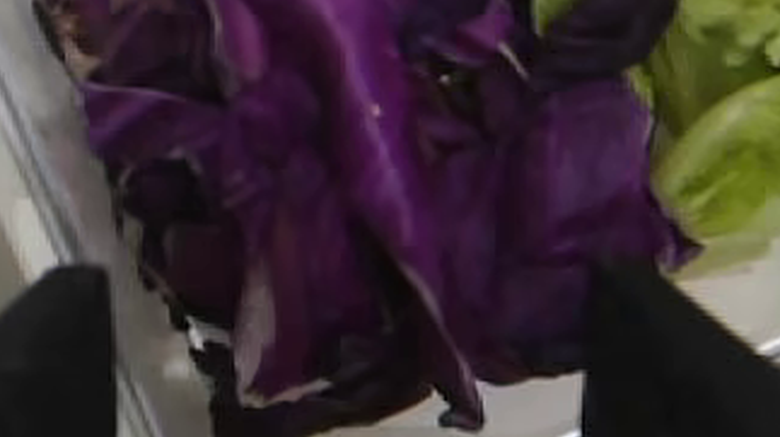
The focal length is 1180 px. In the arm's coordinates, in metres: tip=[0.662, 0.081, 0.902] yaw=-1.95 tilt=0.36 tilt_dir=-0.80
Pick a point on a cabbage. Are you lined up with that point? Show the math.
Cabbage: at (344, 131)
Where the gripper would land: (276, 221)
Gap right in the picture ≈ 0.011 m
Gap up in the picture ≈ 0.015 m
Picture right, in the arm's axes = (cos(yaw), sin(yaw)) = (cos(-1.95), sin(-1.95)) = (-0.370, -0.929)
Picture up, in the arm's axes = (-sin(yaw), cos(yaw)) = (0.929, -0.370)
Move = gap right * picture right + gap up * picture up = 0.011 * (-0.370, -0.929) + 0.015 * (0.929, -0.370) = (0.010, -0.016) m
Target = tip + move = (0.662, 0.081) + (0.010, -0.016) = (0.672, 0.065) m
Distance to move = sqrt(0.010^2 + (-0.016)^2) = 0.019 m
Lined up (within 0.02 m)? 0.019 < 0.02, so yes
